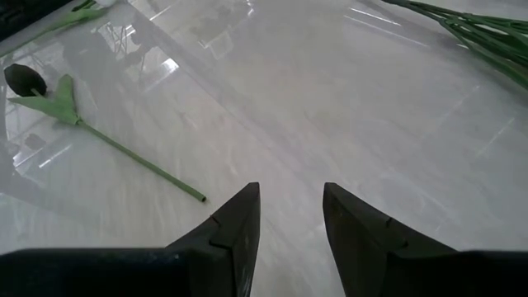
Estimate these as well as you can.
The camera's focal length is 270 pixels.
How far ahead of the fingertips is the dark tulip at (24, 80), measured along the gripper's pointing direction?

About 21.5 cm along the axis.

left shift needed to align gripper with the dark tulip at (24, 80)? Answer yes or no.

yes

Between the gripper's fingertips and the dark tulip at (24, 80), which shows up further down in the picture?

The gripper's fingertips are further down in the picture.

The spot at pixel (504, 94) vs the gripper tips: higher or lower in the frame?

The spot at pixel (504, 94) is higher in the frame.

